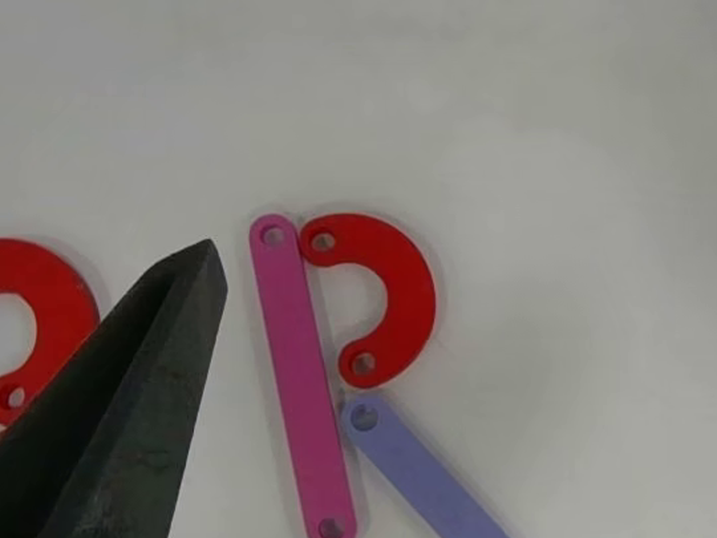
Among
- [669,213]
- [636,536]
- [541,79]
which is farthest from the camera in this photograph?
[541,79]

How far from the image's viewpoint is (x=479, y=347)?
0.331 m

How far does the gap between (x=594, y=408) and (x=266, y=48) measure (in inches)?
7.98

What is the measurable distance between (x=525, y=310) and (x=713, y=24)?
0.159m

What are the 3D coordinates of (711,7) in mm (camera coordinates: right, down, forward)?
(158, -118, 369)

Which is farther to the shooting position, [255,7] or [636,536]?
[255,7]

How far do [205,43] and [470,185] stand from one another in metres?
0.128

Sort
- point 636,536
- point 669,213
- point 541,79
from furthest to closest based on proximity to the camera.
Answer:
1. point 541,79
2. point 669,213
3. point 636,536

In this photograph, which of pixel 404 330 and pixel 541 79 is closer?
pixel 404 330

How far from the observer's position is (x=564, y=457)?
31.6cm

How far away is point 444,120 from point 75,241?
0.154 metres

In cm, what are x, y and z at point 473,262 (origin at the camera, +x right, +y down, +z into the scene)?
(4.7, -0.3, 34.2)

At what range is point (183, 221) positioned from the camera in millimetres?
354

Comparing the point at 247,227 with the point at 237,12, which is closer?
the point at 247,227

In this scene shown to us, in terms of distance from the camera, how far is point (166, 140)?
36.8 cm

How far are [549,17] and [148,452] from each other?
321mm

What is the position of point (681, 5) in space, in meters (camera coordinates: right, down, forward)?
(0.145, -0.118, 0.370)

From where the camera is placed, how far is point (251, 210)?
35.5cm

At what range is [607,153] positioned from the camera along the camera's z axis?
35.0 centimetres

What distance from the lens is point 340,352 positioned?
1.101 ft

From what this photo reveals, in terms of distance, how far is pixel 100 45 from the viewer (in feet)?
1.263

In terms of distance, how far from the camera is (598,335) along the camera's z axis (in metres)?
0.328
